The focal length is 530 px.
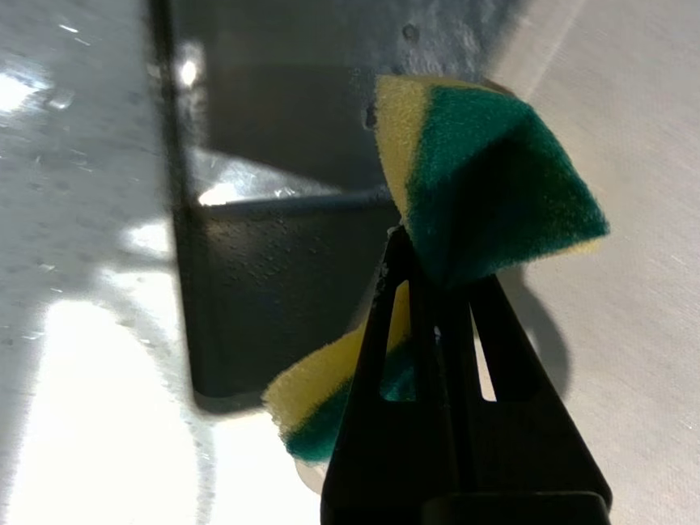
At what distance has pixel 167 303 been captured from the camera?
22.1cm

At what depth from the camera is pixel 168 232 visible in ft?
0.69

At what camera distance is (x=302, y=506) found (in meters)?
0.29

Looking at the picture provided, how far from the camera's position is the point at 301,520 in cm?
29.4
